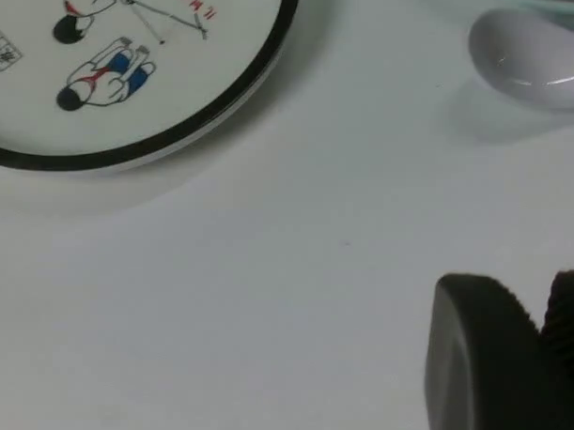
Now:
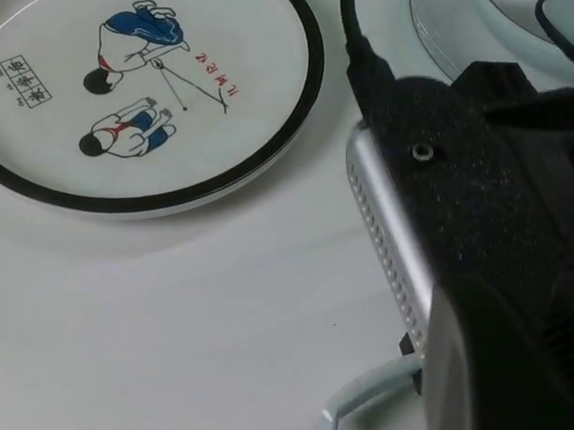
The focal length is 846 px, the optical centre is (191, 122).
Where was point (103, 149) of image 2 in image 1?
[82, 101]
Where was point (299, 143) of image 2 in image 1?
[288, 57]
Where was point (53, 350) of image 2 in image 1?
[60, 321]
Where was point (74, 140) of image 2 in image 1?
[51, 97]
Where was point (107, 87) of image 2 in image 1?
[78, 34]
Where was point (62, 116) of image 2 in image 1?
[35, 74]
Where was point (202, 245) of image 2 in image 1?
[200, 184]
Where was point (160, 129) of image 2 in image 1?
[138, 68]
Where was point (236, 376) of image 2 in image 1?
[252, 316]
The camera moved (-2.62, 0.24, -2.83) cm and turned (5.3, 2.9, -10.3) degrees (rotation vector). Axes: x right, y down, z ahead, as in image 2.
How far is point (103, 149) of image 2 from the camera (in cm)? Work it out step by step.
Same point in image 1: (82, 101)
Lens distortion: small
Without the rotation = (82, 101) rotated by (-5.3, -2.9, 10.3) degrees = (37, 156)
Shift in x = 37 - 103 = -66 px
Pixels from centre = 37 - 191 = -154 px
Depth = (focal length × move right - pixels from centre × move ahead) / shift = (846 × (-2.62) - (-154) × (-2.83)) / (-66) = (-2216.52 - 435.82) / (-66) = -2652.34 / (-66) = 40.2 cm
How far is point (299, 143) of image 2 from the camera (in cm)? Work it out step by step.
Same point in image 1: (288, 57)
Lens distortion: small
Without the rotation = (288, 57) rotated by (-5.3, -2.9, 10.3) degrees = (248, 150)
Shift in x = 248 - 299 = -51 px
Pixels from centre = 248 - 191 = 57 px
Depth = (focal length × move right - pixels from centre × move ahead) / shift = (846 × (-2.62) - 57 × (-2.83)) / (-51) = (-2216.52 - (-161.31)) / (-51) = -2055.21 / (-51) = 40.3 cm
